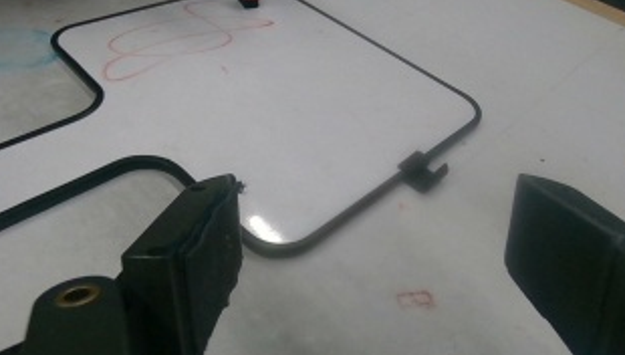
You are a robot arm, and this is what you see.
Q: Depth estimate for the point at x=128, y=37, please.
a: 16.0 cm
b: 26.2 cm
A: b
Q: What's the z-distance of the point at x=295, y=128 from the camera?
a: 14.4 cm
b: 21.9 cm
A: b
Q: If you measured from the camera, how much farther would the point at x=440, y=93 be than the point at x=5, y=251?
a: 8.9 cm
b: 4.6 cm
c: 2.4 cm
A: a
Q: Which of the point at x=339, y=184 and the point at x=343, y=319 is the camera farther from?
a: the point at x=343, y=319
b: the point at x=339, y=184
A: b
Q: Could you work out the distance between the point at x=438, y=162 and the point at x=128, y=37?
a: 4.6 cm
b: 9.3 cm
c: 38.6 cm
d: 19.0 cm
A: d
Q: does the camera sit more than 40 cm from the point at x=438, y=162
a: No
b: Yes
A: a
